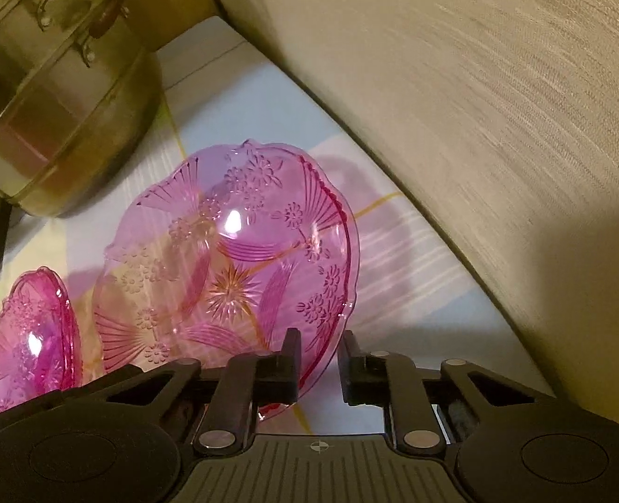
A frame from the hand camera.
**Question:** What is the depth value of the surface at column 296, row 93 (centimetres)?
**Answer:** 29.6

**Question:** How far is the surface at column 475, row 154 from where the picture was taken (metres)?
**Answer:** 0.128

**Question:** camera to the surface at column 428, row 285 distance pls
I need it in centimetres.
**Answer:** 19.0

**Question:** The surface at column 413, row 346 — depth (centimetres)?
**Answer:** 17.9

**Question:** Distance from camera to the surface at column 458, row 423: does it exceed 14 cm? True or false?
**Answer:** False

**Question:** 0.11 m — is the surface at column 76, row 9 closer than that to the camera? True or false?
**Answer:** False

